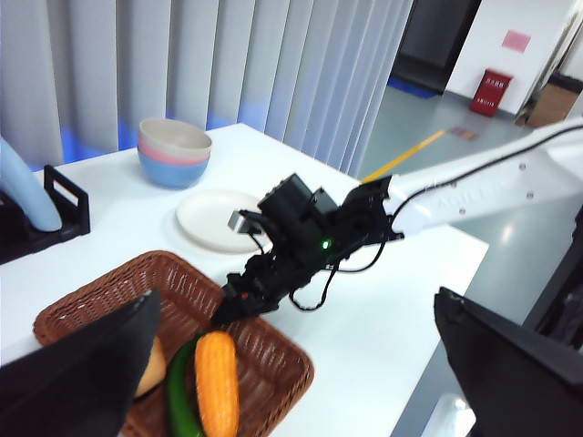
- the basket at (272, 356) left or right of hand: left
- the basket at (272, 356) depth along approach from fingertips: 13 inches
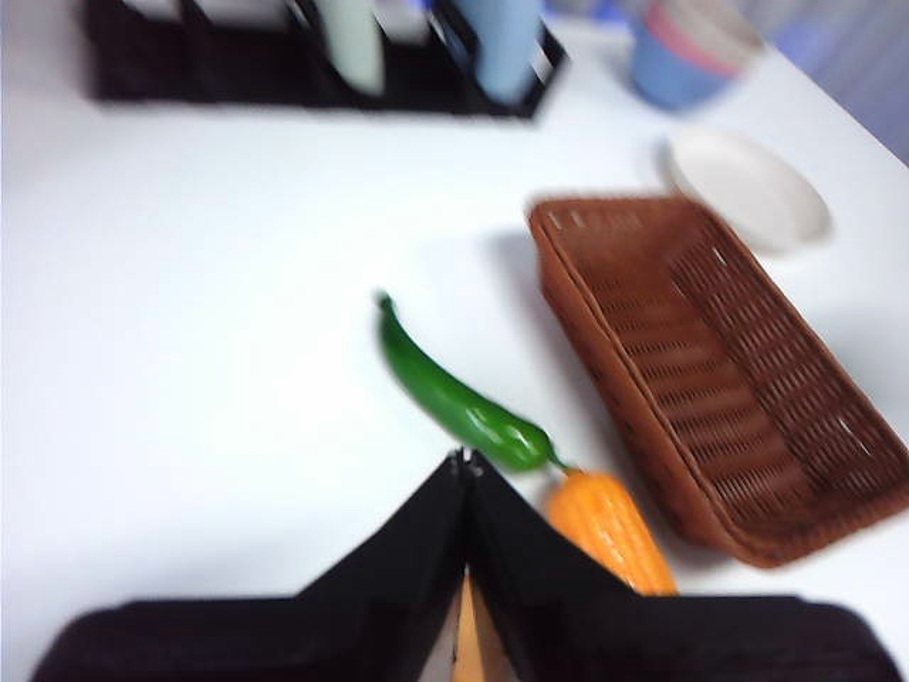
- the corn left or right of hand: right
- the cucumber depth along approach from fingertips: 9 inches
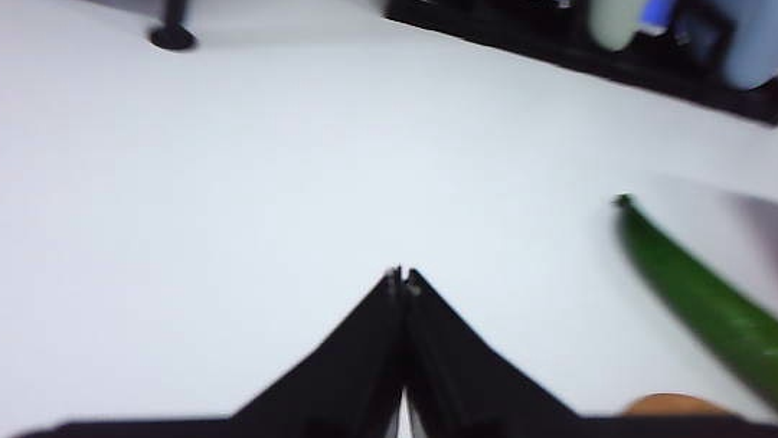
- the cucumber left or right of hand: right
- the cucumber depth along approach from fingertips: 6 inches
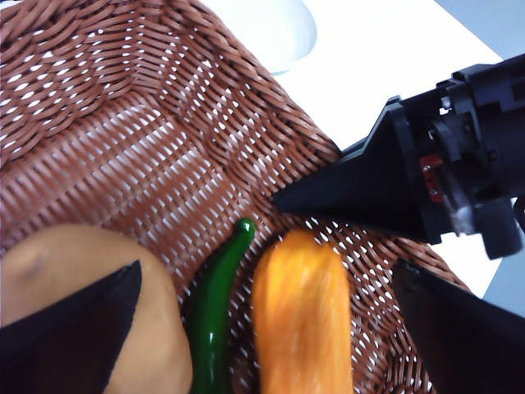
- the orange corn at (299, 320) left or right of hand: right
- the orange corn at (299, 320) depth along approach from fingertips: 2 inches
